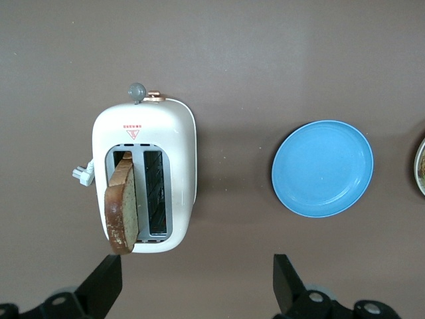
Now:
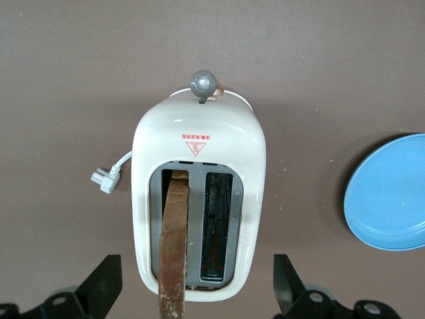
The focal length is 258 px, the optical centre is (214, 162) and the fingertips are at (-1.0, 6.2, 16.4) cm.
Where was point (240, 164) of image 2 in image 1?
[164, 142]
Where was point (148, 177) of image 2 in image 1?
[103, 157]
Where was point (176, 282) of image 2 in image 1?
[116, 215]
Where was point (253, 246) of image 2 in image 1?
[185, 205]
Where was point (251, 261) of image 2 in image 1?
[187, 218]
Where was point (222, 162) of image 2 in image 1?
[152, 142]
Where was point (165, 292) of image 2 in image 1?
[110, 223]
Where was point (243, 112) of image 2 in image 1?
[168, 109]
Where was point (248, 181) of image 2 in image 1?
[172, 154]
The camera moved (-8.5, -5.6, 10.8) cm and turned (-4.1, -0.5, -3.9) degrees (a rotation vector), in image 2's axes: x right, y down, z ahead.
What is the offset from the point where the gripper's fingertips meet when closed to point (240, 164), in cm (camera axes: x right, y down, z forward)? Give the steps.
Match in image 1: (164, 142)
Lens distortion: small
With the camera's turn undone = (164, 142) rotated by (4.1, 0.5, 3.9) degrees = (168, 120)
Parallax in x = 168 - 240 = -72 px
Pixels from centre = 168 - 214 = -46 px
Depth = (focal length * move right - pixels from centre * move ahead) / parallax = (258 * (-8.5) - (-46) * 10.8) / (-72) = (-2193 - (-496.8)) / (-72) = -1696.2 / (-72) = 23.6 cm
Right of the camera = (x - centre x) * depth / focal length = (240 - 214) * 23.6 / 258 = 2.4 cm
Down from the camera = (y - centre y) * depth / focal length = (164 - 162) * 23.6 / 258 = 0.2 cm
From the fingertips = (right, down, depth) - fingertips = (2.4, 0.2, 23.6) - (-1.0, 6.2, 16.4) = (3.4, -6.0, 7.2) cm
Would the fingertips close on that exact spot? no
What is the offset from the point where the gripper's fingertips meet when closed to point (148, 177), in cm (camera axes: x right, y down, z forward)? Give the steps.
Match in image 1: (103, 157)
Lens distortion: small
With the camera's turn undone = (103, 157) rotated by (4.1, 0.5, 3.9) degrees = (106, 131)
Parallax in y = 131 - 177 = -46 px
Pixels from centre = 131 - 162 = -31 px
Depth = (focal length * move down - pixels from centre * move ahead) / parallax = (258 * (-5.6) - (-31) * 10.8) / (-46) = (-1444.8 - (-334.8)) / (-46) = -1110 / (-46) = 24.1 cm
Right of the camera = (x - centre x) * depth / focal length = (148 - 214) * 24.1 / 258 = -6.2 cm
Down from the camera = (y - centre y) * depth / focal length = (177 - 162) * 24.1 / 258 = 1.4 cm
From the fingertips = (right, down, depth) - fingertips = (-6.2, 1.4, 24.1) - (-1.0, 6.2, 16.4) = (-5.2, -4.8, 7.7) cm
Would the fingertips close on that exact spot? no
